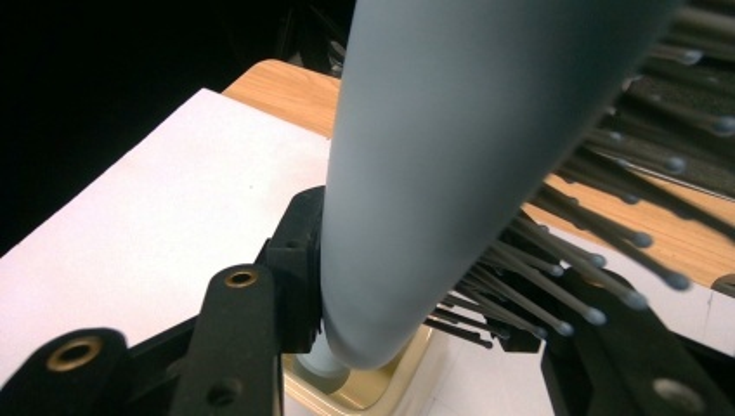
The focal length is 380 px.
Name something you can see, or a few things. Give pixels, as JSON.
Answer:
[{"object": "hairbrush", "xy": [434, 156]}, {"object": "cream cup", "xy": [382, 394]}]

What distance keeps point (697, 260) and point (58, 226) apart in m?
0.55

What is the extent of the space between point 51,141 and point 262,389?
97.9cm

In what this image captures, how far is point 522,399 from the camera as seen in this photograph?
0.22m

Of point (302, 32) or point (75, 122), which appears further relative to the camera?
point (302, 32)

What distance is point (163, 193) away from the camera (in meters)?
0.37

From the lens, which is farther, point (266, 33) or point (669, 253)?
point (266, 33)

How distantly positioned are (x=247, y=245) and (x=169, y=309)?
0.08m

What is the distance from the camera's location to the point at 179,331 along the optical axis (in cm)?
6.8

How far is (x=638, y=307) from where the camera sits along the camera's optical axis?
6.4cm

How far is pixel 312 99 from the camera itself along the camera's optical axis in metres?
0.45

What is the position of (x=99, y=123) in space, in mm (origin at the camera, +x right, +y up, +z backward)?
(-606, 190, -847)

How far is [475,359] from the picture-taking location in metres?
0.24

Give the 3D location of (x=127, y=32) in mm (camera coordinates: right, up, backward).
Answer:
(-540, 397, -843)

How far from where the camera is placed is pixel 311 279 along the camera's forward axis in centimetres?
7.9

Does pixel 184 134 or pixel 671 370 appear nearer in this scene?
pixel 671 370

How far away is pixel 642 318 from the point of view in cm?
6.3

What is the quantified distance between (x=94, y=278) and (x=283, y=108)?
25.5 centimetres
